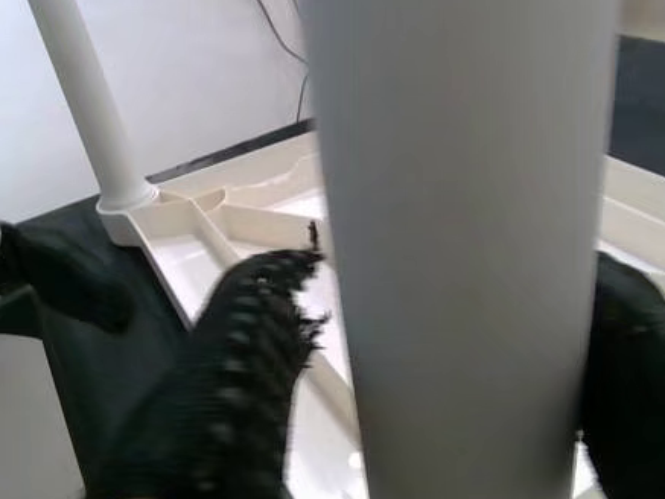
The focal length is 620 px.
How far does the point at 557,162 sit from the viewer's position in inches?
2.42

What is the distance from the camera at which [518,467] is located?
0.077m

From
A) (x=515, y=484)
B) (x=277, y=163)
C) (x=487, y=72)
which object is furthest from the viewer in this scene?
(x=277, y=163)

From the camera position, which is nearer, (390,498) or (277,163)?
(390,498)

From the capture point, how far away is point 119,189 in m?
0.492

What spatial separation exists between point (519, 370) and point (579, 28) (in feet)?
0.123

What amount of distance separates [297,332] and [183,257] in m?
0.374

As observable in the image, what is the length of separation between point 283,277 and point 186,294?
0.330 m

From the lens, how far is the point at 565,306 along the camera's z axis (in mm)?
68

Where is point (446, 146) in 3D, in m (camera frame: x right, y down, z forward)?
(0.011, -0.010, 0.060)

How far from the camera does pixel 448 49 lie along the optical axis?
0.056 meters

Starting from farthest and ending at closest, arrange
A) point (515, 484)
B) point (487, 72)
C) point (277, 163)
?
point (277, 163)
point (515, 484)
point (487, 72)

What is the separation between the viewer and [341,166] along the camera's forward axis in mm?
67

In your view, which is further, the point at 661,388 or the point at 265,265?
the point at 265,265

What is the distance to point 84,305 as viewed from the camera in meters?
0.219

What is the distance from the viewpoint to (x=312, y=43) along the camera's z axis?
6.5cm

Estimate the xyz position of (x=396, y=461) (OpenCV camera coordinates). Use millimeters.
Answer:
(9, 28, 82)

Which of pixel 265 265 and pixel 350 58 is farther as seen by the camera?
pixel 265 265

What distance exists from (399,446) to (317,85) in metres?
0.046

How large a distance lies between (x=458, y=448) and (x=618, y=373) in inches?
0.84

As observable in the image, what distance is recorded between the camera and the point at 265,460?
0.234 ft

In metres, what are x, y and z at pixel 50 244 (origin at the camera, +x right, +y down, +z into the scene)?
(-0.099, -0.002, 0.225)

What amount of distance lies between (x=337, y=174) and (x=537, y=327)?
2.8 centimetres
